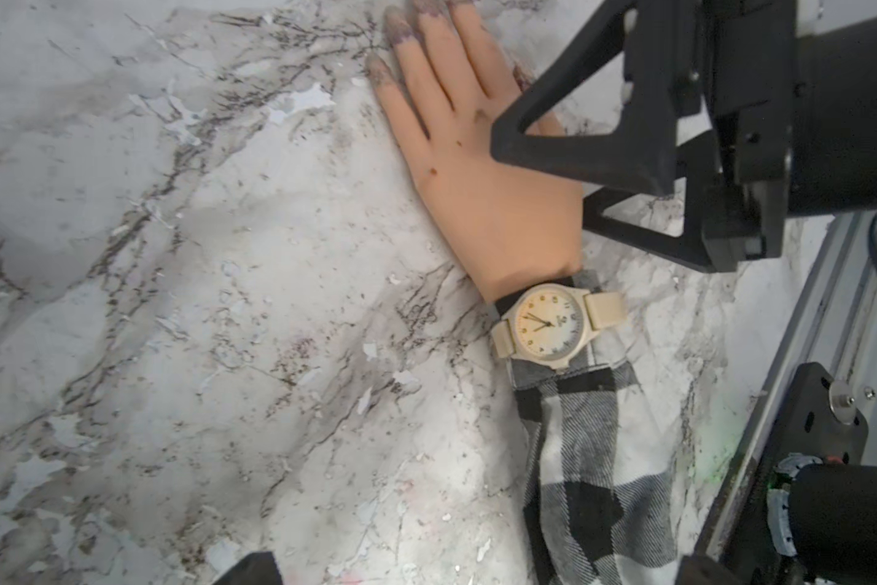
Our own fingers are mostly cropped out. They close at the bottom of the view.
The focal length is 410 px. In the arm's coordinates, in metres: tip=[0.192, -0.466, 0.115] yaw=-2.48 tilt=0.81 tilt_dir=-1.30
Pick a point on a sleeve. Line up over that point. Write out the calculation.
Sleeve: pixel (600, 466)
Going straight down, the gripper lands at: (389, 515)
Offset right in the picture ≈ 0.087 m
Offset up in the picture ≈ 0.020 m
Picture right, in the arm's axes = (cos(yaw), sin(yaw)) = (cos(-2.48), sin(-2.48)) = (-0.789, -0.614)
Picture up, in the arm's axes = (-sin(yaw), cos(yaw)) = (0.614, -0.789)
Move = offset right * picture right + offset up * picture up = 0.087 * (-0.789, -0.614) + 0.020 * (0.614, -0.789) = (-0.056, -0.069) m
Goal = tip + move = (0.192, -0.466) + (-0.056, -0.069) = (0.136, -0.535) m
Distance to move = sqrt((-0.056)^2 + (-0.069)^2) = 0.089 m
Lined up to begin with (within 0.02 m)? 0.089 >= 0.02, so no
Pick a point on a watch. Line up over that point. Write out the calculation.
Watch: pixel (555, 318)
Going straight down, the gripper lands at: (389, 515)
Offset right in the picture ≈ 0.062 m
Offset up in the picture ≈ 0.080 m
Picture right, in the arm's axes = (cos(yaw), sin(yaw)) = (cos(-2.48), sin(-2.48)) = (-0.789, -0.614)
Picture up, in the arm's axes = (-sin(yaw), cos(yaw)) = (0.614, -0.789)
Move = offset right * picture right + offset up * picture up = 0.062 * (-0.789, -0.614) + 0.080 * (0.614, -0.789) = (0.000, -0.101) m
Goal = tip + move = (0.192, -0.466) + (0.000, -0.101) = (0.192, -0.567) m
Distance to move = sqrt(0.000^2 + (-0.101)^2) = 0.101 m
Lined up to begin with (within 0.02 m)? 0.101 >= 0.02, so no
